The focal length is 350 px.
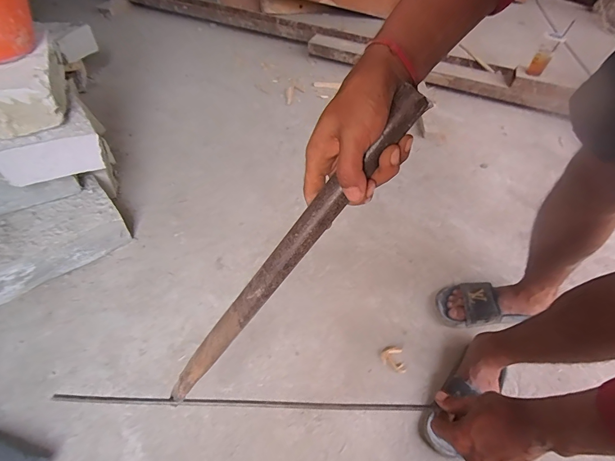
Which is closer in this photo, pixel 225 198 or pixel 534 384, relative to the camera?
pixel 534 384

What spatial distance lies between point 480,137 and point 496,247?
1.951ft

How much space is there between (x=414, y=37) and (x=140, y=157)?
1089 millimetres

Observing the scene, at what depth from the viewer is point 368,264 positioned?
38.17 inches

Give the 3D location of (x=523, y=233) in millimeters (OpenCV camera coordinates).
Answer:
(647, 10, 1060)

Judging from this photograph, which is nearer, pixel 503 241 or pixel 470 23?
pixel 470 23

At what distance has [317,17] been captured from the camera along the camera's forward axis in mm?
2014

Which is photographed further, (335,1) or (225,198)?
(335,1)

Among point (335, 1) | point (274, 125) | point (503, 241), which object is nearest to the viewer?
point (503, 241)

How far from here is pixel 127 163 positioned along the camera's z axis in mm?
1149

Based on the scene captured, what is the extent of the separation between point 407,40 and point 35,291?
36.70 inches

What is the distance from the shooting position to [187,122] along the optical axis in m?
1.366

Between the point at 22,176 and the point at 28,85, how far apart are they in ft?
0.637

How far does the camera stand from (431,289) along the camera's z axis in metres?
0.917

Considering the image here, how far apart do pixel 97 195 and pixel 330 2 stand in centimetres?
180.0

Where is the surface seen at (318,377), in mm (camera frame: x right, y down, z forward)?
(24, 312, 752)

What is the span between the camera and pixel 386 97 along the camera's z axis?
28.9 centimetres

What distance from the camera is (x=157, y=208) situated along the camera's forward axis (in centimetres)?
104.1

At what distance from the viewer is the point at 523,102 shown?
1553 mm

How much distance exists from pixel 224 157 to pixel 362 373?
0.830 meters

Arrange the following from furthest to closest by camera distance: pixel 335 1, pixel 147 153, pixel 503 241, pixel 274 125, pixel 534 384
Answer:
pixel 335 1, pixel 274 125, pixel 147 153, pixel 503 241, pixel 534 384

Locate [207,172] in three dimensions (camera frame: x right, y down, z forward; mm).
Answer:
(-331, -193, 1177)

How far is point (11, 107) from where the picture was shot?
67.4 centimetres
